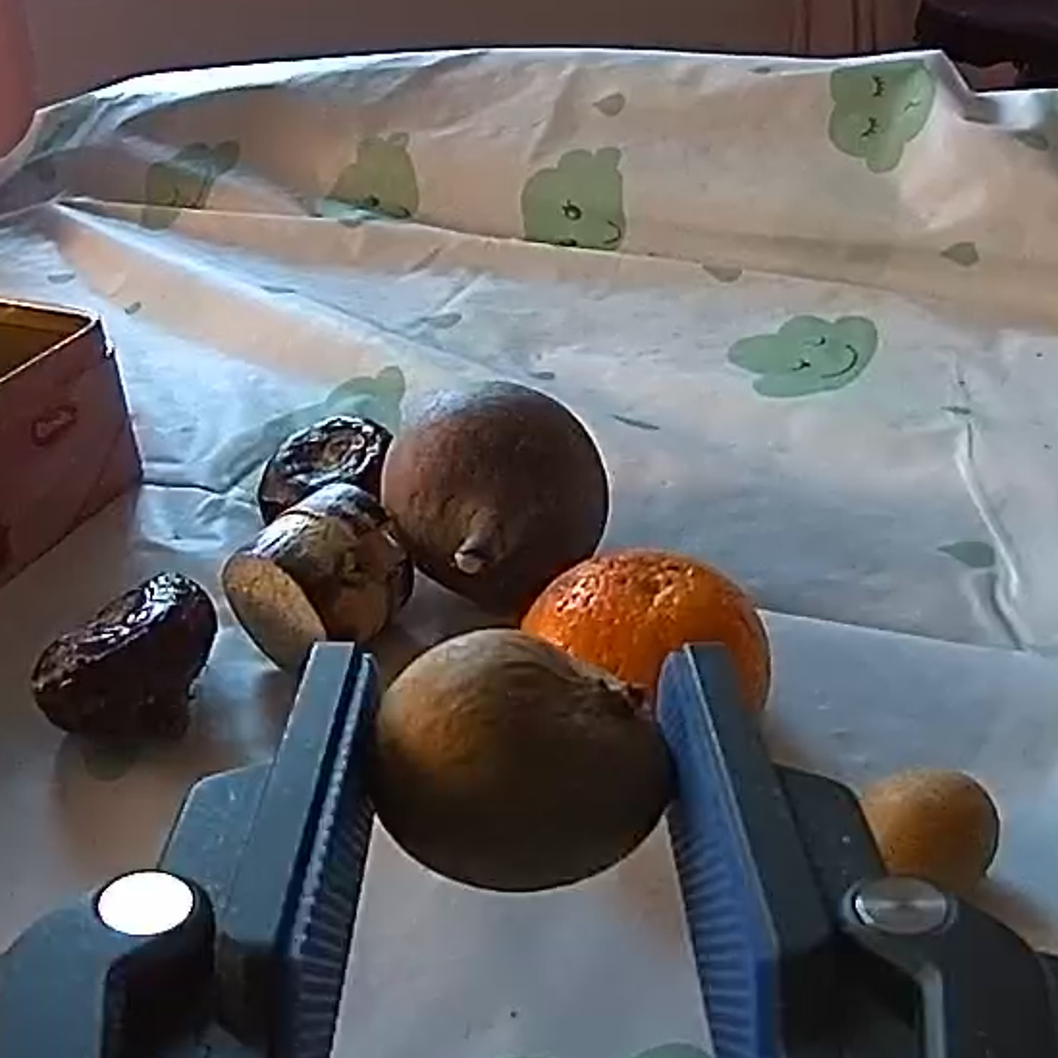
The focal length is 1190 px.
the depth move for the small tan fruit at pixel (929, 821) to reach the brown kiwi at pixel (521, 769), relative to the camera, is closer
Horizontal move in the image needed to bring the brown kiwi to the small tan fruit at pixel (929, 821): right.
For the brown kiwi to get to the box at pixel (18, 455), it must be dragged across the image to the left.
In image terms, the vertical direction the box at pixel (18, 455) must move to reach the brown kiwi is down.
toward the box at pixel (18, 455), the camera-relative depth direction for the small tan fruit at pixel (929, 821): farther
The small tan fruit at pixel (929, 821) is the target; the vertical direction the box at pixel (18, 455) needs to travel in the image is down.
